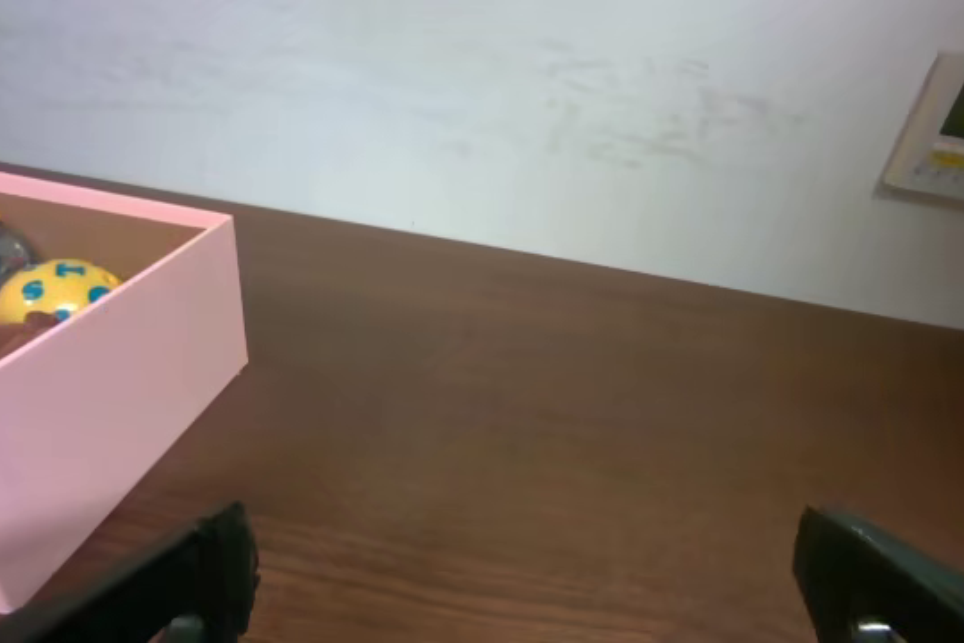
To center on the yellow ball, the arm must translate left.
The forward offset of the yellow ball from the gripper's fingertips along the tool axis is 21.4 centimeters.
